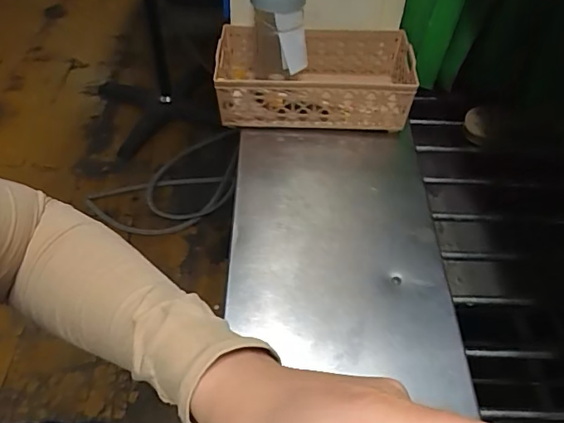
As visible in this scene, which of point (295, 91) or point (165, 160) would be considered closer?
point (295, 91)

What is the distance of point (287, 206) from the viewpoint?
58.1cm

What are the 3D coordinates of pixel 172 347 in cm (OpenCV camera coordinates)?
(-5.2, 6.6, 23.5)

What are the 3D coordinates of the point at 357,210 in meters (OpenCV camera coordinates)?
(0.091, -0.001, 0.589)

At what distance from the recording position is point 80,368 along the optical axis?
127.6 centimetres

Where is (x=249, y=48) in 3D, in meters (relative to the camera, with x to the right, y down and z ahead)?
(-0.048, -0.239, 0.731)

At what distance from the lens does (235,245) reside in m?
0.562

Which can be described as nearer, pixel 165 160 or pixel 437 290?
pixel 437 290

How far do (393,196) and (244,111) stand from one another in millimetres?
228

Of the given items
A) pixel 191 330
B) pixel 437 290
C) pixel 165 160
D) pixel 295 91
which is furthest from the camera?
pixel 165 160

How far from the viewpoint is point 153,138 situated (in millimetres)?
1831

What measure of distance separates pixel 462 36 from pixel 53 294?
66.7 centimetres

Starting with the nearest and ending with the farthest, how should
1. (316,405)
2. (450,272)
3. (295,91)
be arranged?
(316,405), (295,91), (450,272)

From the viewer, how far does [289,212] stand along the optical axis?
1.893 ft

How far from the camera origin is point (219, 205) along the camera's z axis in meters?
1.613

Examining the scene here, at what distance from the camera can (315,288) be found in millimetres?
516

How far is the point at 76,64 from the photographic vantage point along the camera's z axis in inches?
83.75

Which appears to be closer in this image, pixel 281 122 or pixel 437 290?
pixel 437 290

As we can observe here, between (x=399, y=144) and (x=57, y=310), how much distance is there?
52.2cm

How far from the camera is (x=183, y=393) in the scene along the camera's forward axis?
22.1cm

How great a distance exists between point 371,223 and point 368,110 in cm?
17.6

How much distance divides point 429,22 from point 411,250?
331 mm

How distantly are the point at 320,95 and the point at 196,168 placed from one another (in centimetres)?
119.3
